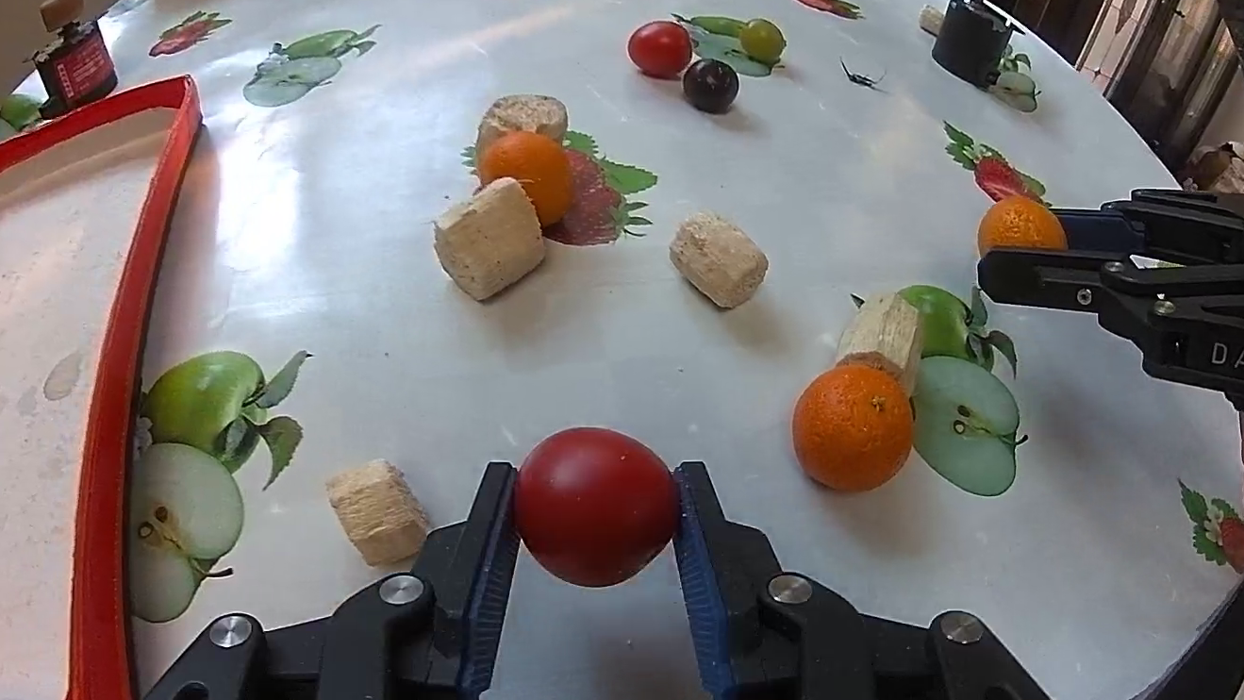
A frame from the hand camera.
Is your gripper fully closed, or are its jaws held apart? Held apart, around an object
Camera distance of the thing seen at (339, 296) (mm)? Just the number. 187
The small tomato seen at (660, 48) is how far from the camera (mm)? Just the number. 276
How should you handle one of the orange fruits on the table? Grip it gently to avoid squashing it
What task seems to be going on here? Picking up items from a table
